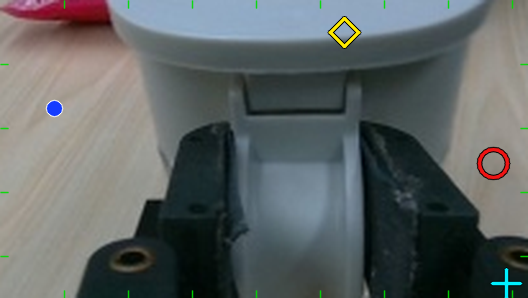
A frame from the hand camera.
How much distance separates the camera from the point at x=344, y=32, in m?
Roughly 0.080 meters from the viewpoint.
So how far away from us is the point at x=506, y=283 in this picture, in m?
It's roughly 0.066 meters from the lens.
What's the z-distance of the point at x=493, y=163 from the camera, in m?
The point at x=493, y=163 sits about 0.215 meters away.
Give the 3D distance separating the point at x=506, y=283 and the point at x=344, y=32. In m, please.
approx 0.039 meters
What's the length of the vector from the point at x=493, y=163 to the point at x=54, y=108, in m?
Just about 0.188 meters.
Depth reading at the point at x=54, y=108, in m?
Depth: 0.250 meters.
